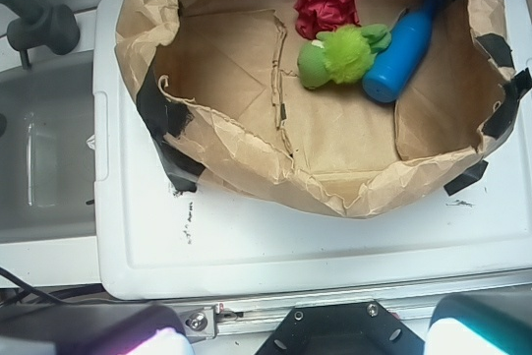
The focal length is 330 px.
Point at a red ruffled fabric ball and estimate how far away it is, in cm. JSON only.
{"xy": [325, 3], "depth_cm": 25.5}
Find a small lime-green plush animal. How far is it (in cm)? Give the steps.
Position in the image: (340, 55)
Edge pixels: (297, 62), (385, 48)
Size in the image = sqrt((385 - 297)^2 + (62 - 48)^2) = 89 px
True size: about 7.2 cm
Distance = focal length * true size / size in the image = 330 * 7.2 / 89 = 26.7 cm
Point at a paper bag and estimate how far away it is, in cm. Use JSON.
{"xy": [209, 42], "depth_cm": 29.0}
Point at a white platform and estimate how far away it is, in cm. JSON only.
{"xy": [209, 242], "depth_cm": 27.9}
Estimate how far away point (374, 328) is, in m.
0.244
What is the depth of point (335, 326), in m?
0.249
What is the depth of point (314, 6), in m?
0.256
